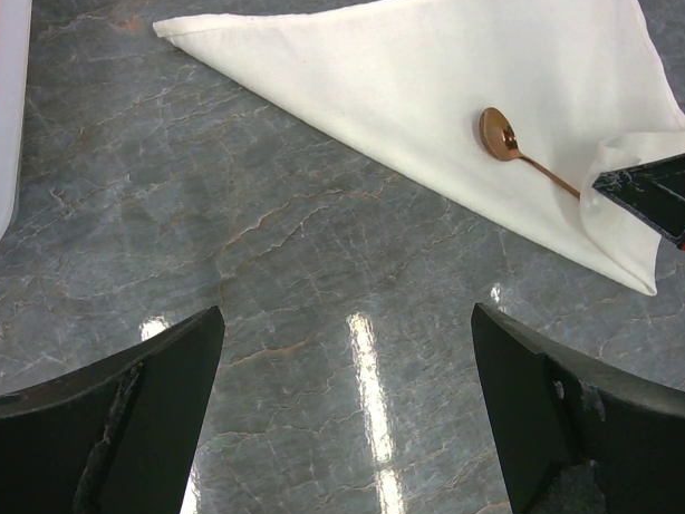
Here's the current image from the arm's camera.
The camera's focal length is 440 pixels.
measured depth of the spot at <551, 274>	0.397 m
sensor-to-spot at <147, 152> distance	0.319 m
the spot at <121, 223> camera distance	0.309 m
